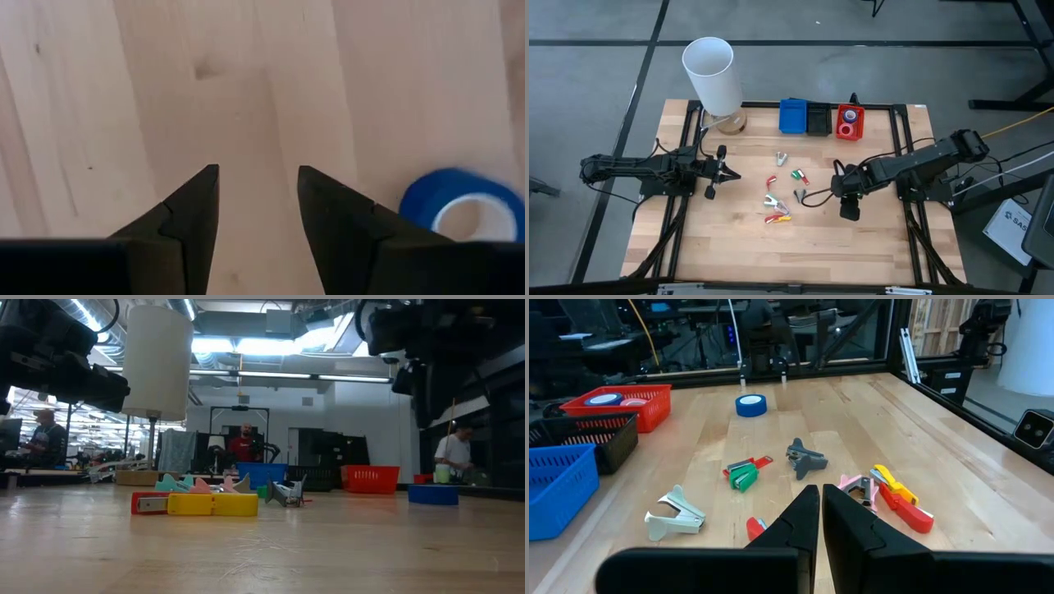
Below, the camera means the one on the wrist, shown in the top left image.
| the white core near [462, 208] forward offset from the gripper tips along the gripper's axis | 0.063 m |
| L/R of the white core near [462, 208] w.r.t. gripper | Right |
